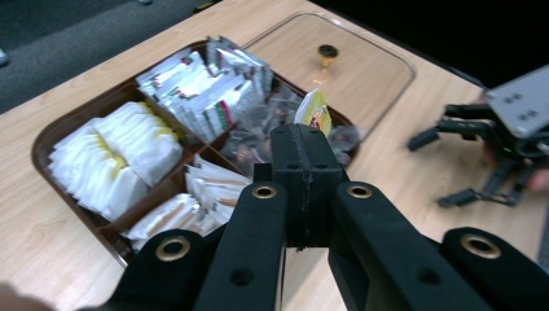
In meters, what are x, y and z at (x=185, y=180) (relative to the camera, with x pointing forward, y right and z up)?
(0.289, -0.091, -0.026)

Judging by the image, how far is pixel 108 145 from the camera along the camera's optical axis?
0.990 feet

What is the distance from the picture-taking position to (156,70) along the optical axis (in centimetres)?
34.0

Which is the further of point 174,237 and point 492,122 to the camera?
point 492,122

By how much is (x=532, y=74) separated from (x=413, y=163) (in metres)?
0.149

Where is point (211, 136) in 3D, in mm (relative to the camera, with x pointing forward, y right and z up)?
(325, -73, 22)

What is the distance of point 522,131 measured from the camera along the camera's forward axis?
25.3 cm

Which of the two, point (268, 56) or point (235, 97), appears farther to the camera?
point (268, 56)

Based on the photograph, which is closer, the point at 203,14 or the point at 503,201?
the point at 503,201

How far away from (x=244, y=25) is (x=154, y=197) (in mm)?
358

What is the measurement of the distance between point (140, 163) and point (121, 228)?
7.1 centimetres

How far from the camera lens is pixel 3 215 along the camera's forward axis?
0.286 meters

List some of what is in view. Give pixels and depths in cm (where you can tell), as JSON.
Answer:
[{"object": "packet", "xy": [315, 112]}, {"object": "tray", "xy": [47, 139], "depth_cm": 27.6}]

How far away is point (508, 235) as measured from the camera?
32.5 cm

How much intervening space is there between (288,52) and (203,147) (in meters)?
0.257

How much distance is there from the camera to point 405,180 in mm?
352

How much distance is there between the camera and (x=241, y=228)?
0.065 metres

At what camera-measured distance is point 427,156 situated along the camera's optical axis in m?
0.376
